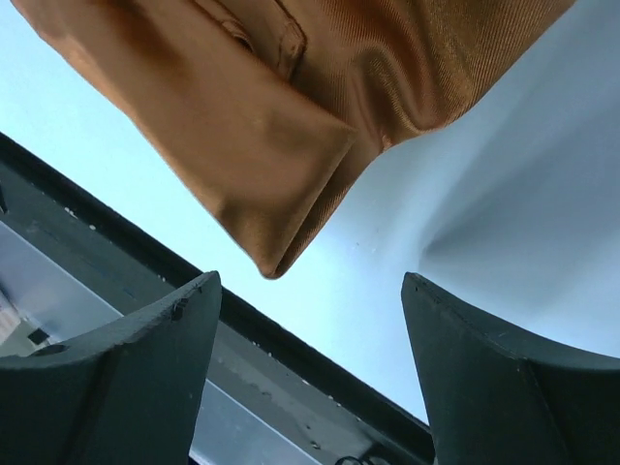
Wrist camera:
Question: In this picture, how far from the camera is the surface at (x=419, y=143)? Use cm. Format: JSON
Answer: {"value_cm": 13.4}

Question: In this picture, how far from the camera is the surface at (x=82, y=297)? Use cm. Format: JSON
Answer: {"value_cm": 42.8}

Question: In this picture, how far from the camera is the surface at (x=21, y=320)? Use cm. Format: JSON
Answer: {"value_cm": 72.4}

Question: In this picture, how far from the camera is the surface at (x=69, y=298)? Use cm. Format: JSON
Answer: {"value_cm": 46.2}

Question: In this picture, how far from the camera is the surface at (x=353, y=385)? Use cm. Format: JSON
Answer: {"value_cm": 25.4}

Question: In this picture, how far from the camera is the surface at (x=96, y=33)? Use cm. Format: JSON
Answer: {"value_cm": 13.1}

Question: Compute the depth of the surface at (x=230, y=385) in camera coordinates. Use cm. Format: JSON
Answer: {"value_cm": 34.0}

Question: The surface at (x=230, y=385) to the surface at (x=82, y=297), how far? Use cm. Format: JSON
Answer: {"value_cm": 21.3}

